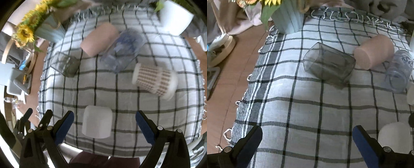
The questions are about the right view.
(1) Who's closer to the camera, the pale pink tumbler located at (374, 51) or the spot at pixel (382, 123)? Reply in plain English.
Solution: Out of the pale pink tumbler located at (374, 51) and the spot at pixel (382, 123), closest to the camera is the spot at pixel (382, 123).
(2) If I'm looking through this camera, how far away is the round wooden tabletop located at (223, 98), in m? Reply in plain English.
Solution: The estimated depth of the round wooden tabletop located at (223, 98) from the camera is 0.243 m.
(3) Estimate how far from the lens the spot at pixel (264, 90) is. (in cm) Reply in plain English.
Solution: The distance between the lens and the spot at pixel (264, 90) is 24.0 cm.
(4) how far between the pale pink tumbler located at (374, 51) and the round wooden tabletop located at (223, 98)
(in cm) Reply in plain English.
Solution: The round wooden tabletop located at (223, 98) lies at a distance from the pale pink tumbler located at (374, 51) of about 40.8 cm.
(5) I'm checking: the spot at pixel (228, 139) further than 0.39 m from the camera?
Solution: No.
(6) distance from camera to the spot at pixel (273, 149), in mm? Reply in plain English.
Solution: Seen from the camera, the spot at pixel (273, 149) lies at a depth of 171 mm.
